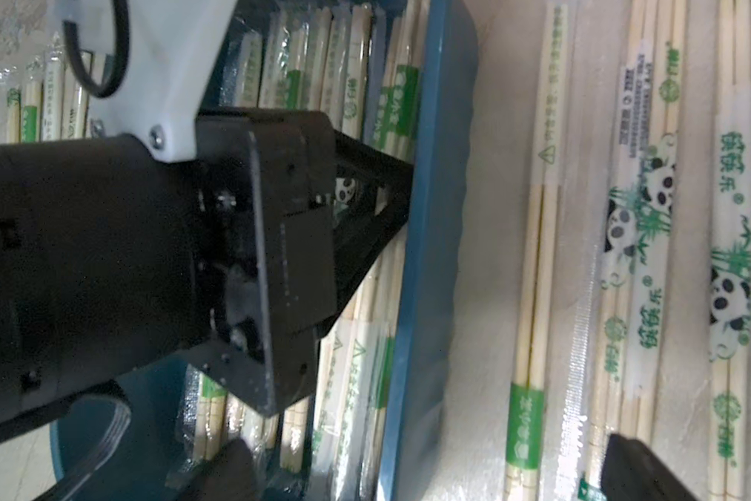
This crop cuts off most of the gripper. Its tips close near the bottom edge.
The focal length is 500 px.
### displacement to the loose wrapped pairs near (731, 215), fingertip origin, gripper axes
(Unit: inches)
Right: 3.9 in, up: 0.3 in, forward: 3.4 in.

